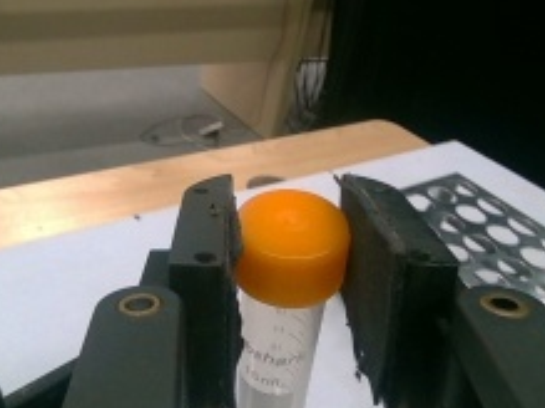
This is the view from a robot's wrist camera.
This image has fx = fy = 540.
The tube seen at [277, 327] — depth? 9.2 cm
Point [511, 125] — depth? 116.4 cm
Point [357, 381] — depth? 31.2 cm
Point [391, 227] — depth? 8.4 cm
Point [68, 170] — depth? 161.3 cm
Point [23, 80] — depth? 209.5 cm
